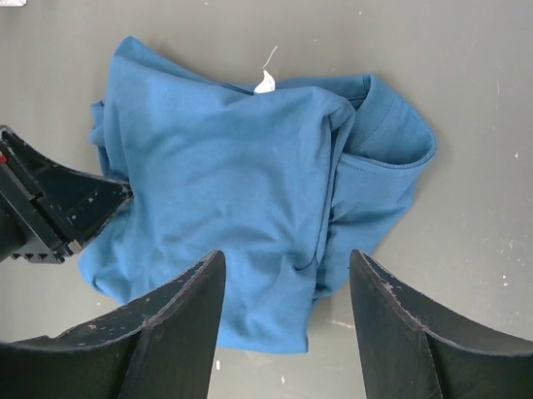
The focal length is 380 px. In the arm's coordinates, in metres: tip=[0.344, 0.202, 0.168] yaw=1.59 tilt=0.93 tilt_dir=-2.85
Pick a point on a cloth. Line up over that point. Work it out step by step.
Cloth: at (294, 176)
Where the gripper would land: (350, 235)
Gap right in the image ~ -0.037 m
Gap up in the image ~ 0.044 m
Image right, in the arm's axes = (cos(yaw), sin(yaw)) = (cos(1.59), sin(1.59)) = (-0.019, 1.000)
Image up, in the arm's axes = (-sin(yaw), cos(yaw)) = (-1.000, -0.019)
Move = gap right * image right + gap up * image up = -0.037 * (-0.019, 1.000) + 0.044 * (-1.000, -0.019) = (-0.043, -0.038) m
New position = tip + move = (0.344, 0.202) + (-0.043, -0.038) = (0.301, 0.164) m
Length of the move = sqrt((-0.043)**2 + (-0.038)**2) = 0.057 m
Lined up already (within 0.02 m)? 0.057 >= 0.02, so no
